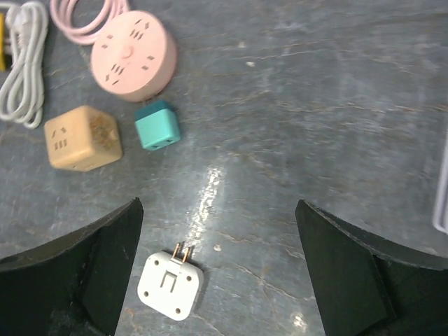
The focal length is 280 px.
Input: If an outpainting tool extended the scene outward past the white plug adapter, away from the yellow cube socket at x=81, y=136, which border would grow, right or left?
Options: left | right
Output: right
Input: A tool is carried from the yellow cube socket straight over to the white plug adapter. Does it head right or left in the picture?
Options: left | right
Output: right
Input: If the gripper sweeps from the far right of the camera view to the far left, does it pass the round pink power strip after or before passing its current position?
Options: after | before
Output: after
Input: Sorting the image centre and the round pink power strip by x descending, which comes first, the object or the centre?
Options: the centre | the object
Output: the centre
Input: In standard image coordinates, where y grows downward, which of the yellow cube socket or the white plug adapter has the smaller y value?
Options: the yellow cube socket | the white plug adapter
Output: the yellow cube socket
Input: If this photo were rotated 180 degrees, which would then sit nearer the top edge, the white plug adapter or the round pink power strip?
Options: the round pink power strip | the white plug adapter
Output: the white plug adapter
